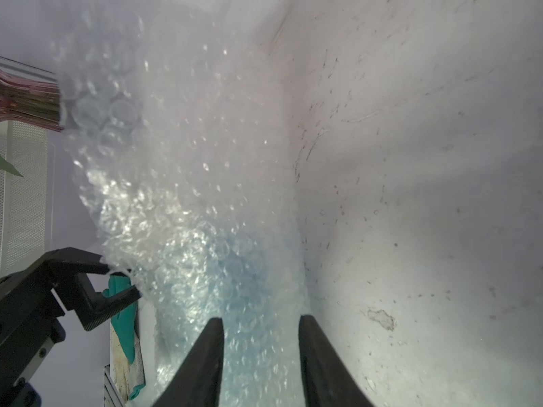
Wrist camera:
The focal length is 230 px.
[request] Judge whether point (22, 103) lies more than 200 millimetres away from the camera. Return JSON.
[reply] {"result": true}
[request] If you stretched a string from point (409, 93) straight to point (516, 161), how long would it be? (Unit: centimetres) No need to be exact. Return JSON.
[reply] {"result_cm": 5}
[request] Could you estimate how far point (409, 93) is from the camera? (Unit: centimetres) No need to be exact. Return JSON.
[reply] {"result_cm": 13}
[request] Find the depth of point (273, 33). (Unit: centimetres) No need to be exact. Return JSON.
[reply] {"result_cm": 19}
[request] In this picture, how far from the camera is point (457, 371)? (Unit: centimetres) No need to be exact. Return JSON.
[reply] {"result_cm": 11}
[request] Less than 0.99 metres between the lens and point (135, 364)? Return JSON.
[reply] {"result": true}
